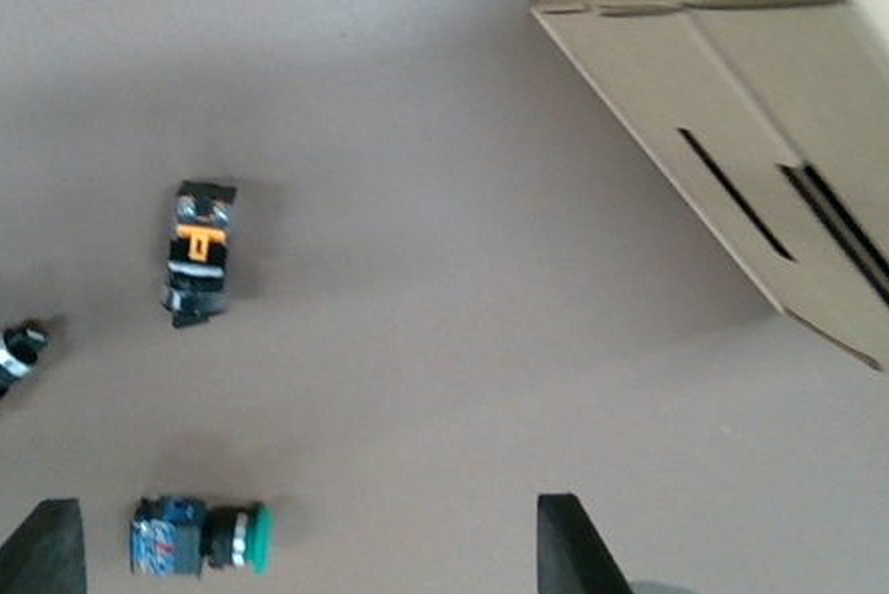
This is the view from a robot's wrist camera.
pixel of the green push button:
(198, 535)
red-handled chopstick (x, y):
no red-handled chopstick in this image
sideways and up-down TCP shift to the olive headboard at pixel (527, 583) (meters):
no olive headboard in view
